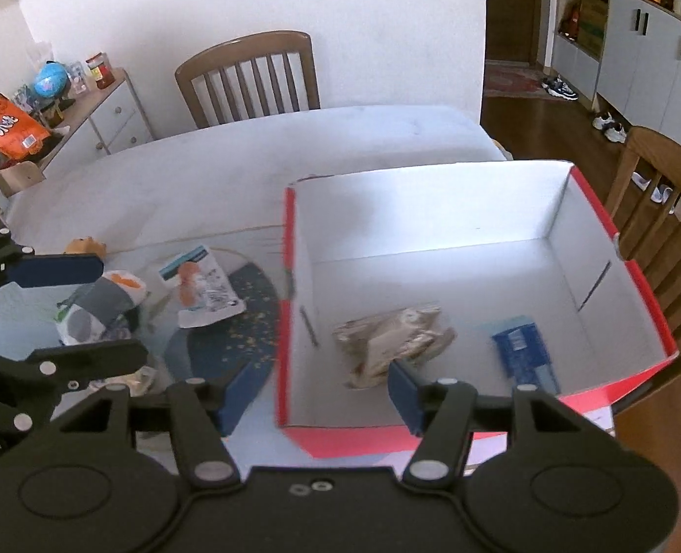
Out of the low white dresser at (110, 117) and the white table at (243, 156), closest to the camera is the white table.
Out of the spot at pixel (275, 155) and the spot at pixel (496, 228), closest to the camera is the spot at pixel (496, 228).
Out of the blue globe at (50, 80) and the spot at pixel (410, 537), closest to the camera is the spot at pixel (410, 537).
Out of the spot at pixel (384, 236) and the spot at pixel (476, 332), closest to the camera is the spot at pixel (476, 332).
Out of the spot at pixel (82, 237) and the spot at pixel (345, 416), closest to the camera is the spot at pixel (345, 416).
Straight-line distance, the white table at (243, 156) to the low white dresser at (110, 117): 855 mm.
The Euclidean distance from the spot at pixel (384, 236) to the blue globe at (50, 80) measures 1474 mm.
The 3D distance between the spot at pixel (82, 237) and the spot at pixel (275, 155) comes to 321 mm.
